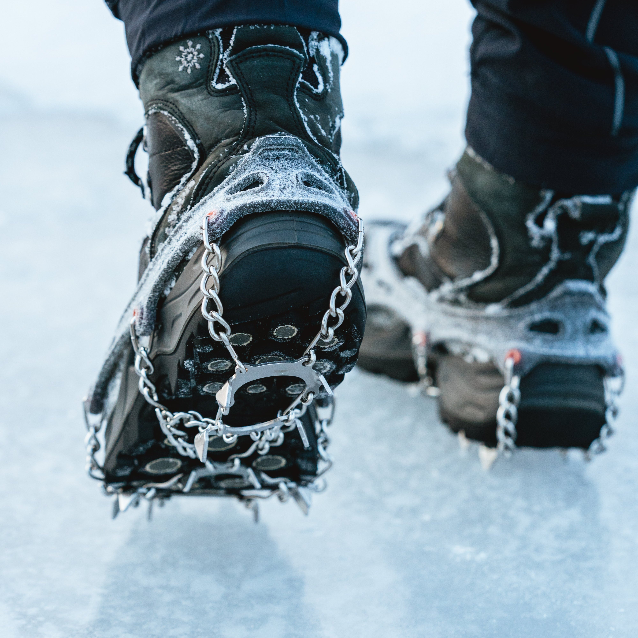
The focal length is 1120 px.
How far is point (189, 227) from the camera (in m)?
0.544
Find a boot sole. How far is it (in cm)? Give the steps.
Location: (261, 332)
Endpoints: (145, 481), (330, 223)
Size in pixels = √((330 - 145)² + (481 - 223)²) = 317 px
Real size ≈ 15.1 cm
Depth = focal length · real size / size in pixels = 1120 · 15.1 / 317 = 53.4 cm
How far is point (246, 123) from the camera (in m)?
0.546
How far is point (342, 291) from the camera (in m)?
0.513
